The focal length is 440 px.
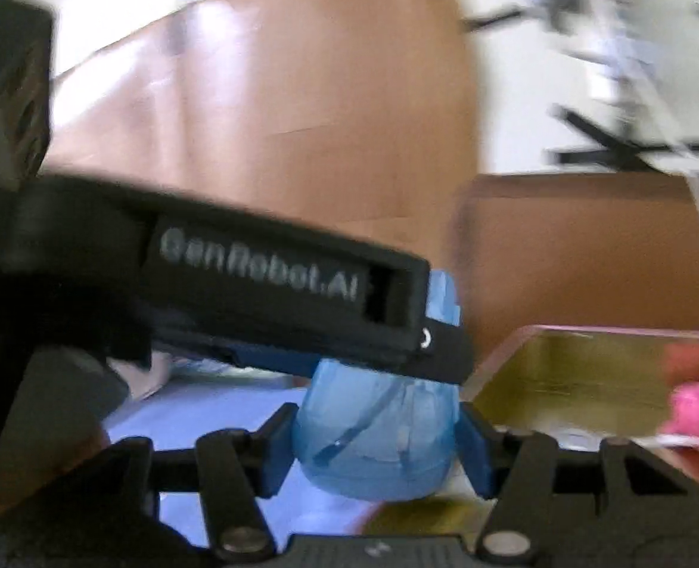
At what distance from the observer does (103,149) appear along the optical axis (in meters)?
0.658

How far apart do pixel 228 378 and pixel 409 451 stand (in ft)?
1.603

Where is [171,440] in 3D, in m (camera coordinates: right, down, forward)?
(-0.177, 0.151, 0.393)

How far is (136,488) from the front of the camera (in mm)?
66

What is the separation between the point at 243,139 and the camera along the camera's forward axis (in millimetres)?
572

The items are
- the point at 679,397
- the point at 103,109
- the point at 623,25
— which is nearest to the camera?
the point at 679,397

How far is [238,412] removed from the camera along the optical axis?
0.456 meters

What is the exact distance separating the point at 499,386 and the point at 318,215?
326mm

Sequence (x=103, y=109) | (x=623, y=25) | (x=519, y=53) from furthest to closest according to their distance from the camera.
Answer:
(x=103, y=109), (x=519, y=53), (x=623, y=25)

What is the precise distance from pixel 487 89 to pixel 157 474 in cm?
51.0

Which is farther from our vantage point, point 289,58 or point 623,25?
point 289,58

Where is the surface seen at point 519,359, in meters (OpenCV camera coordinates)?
(0.151, 0.066, 0.370)

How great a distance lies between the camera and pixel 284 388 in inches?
20.21

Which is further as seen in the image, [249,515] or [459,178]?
[459,178]

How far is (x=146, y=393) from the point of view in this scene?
51.8 centimetres

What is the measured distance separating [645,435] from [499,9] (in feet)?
1.587

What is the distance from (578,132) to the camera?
0.441 m

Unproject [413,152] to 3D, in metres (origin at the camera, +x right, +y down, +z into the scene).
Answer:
(0.074, -0.156, 0.504)

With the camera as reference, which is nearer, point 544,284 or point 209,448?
point 209,448

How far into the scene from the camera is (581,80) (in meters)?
0.427

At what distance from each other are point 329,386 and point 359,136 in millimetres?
450

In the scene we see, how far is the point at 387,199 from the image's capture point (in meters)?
0.527

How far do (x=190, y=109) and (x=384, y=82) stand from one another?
0.953 feet
